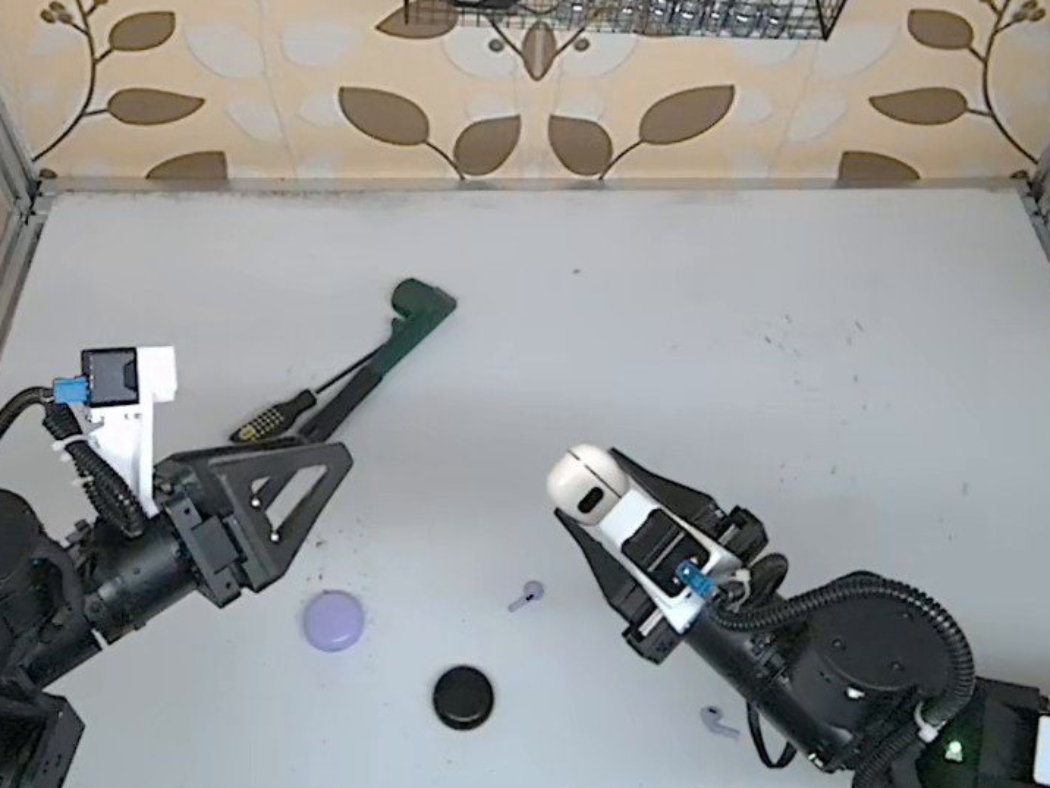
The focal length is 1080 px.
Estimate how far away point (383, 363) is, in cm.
106.9
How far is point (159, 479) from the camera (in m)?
0.597
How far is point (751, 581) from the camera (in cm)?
54.1
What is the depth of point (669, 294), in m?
1.145
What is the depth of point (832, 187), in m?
1.239
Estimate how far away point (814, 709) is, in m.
0.522
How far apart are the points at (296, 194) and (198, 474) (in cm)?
68.0
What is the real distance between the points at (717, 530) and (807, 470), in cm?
42.0
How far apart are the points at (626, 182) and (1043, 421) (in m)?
0.497
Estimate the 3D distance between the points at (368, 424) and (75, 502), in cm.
49.1
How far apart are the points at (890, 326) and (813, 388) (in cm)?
11.7
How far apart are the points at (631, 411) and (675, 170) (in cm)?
32.8
